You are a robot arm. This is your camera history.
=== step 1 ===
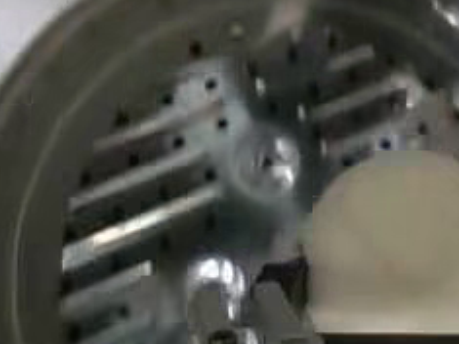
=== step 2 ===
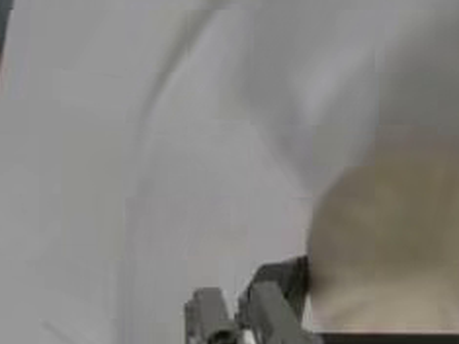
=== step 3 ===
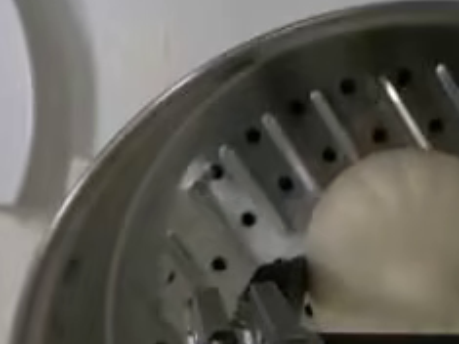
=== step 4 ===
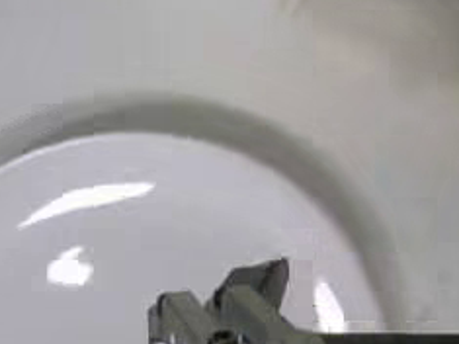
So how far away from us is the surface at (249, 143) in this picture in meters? Maybe 0.439 m.
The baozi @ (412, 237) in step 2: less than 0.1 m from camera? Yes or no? No.
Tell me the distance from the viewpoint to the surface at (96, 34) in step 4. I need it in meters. The depth is 0.436 m.
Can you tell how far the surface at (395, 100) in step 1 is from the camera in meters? About 0.355 m.
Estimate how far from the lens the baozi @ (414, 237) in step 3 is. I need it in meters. It's about 0.221 m away.
